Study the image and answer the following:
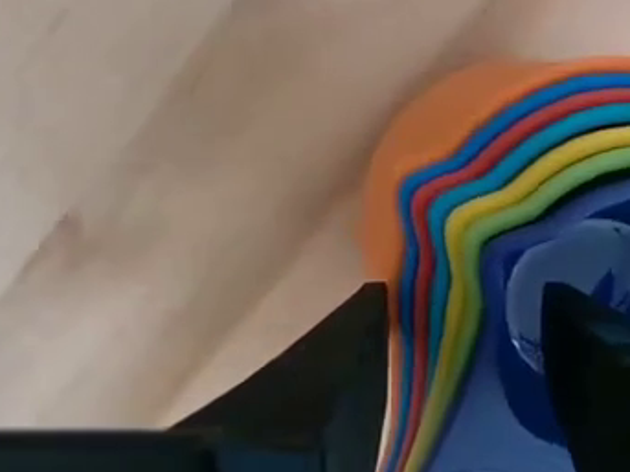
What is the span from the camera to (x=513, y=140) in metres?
0.095

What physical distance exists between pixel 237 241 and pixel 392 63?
2.38 inches

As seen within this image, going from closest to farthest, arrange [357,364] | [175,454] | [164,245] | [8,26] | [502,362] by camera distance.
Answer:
1. [175,454]
2. [357,364]
3. [502,362]
4. [8,26]
5. [164,245]

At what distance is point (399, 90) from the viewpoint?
0.153m

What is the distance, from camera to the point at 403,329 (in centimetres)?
10.3

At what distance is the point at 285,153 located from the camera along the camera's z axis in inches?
6.07

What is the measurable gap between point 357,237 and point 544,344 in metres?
0.073

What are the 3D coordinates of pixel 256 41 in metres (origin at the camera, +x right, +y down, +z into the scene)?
(-0.014, -0.046, 0.144)

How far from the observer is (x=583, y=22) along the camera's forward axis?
0.153 meters

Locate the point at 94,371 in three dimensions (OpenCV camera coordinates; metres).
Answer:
(-0.055, 0.034, 0.166)

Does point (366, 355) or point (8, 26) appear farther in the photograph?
point (8, 26)

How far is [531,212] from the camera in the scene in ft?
0.297

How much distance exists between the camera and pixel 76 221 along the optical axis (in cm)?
15.2

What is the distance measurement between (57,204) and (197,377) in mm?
57

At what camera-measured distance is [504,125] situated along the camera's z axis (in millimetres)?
97

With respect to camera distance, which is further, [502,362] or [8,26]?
[8,26]

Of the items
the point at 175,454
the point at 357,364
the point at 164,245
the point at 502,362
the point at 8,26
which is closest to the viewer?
the point at 175,454

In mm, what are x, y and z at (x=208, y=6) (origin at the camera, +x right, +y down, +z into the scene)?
(-24, -53, 140)

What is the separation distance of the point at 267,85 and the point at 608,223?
0.286 ft

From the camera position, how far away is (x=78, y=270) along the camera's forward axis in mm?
157

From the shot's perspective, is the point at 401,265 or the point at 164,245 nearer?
the point at 401,265

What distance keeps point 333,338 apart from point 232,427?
0.024 metres
